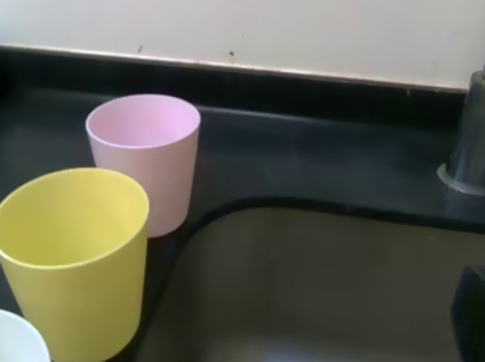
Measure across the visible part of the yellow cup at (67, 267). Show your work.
Physical size ≈ 6.6 cm
Edges: (2, 267), (143, 267)
Size in the image = 143 − 2 = 141 px
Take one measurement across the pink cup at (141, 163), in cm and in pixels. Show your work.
Physical size ≈ 6.6 cm
Edges: (95, 158), (193, 170)
Size in the image = √((193 − 95)² + (170 − 158)²) = 99 px
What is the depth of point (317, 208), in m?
0.394
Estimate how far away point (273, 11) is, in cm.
48.6
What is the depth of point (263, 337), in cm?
30.4
